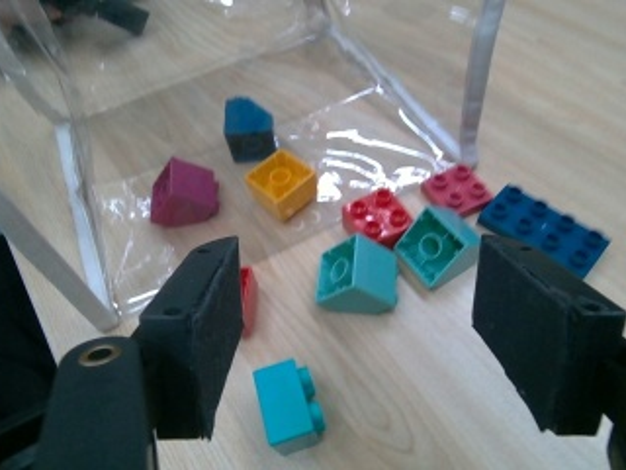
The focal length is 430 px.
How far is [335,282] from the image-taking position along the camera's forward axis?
0.725 ft

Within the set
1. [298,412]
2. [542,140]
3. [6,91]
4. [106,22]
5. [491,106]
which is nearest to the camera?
[298,412]

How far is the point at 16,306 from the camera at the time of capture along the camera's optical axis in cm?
31.7

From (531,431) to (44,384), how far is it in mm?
292

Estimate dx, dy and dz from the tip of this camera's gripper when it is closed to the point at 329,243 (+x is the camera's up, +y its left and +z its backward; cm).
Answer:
(0.1, 0.1, -14.2)

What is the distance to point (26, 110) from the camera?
1.175 ft

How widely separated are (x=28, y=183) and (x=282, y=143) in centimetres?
18.6

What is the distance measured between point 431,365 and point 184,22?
38.6 cm

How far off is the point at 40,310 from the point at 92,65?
0.802 feet

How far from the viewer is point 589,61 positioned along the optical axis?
12.79 inches

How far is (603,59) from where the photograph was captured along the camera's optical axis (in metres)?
0.324

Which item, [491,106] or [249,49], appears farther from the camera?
[249,49]

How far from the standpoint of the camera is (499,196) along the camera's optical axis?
9.80 inches

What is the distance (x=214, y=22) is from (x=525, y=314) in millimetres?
417

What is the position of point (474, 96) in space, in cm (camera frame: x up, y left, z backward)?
(7.6, -8.9, -23.1)

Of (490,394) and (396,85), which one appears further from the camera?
(396,85)

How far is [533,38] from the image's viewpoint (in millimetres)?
348

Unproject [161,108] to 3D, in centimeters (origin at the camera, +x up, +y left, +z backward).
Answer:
(10.1, 12.1, -34.2)

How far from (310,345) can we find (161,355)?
0.156m

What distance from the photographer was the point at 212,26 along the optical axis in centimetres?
40.5

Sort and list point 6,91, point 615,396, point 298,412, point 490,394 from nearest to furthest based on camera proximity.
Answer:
1. point 615,396
2. point 298,412
3. point 490,394
4. point 6,91

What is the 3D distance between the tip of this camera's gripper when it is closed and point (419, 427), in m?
0.121

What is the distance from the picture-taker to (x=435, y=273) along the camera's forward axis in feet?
0.755

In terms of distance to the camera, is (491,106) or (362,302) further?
(491,106)

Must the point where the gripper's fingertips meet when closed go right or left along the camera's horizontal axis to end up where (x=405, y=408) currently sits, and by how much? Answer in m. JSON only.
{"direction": "right", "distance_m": 0.033}

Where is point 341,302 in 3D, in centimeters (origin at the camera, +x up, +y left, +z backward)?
(-3.5, -1.5, -21.9)

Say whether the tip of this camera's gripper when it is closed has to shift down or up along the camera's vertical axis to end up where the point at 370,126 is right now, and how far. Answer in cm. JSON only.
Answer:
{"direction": "up", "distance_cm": 8.5}
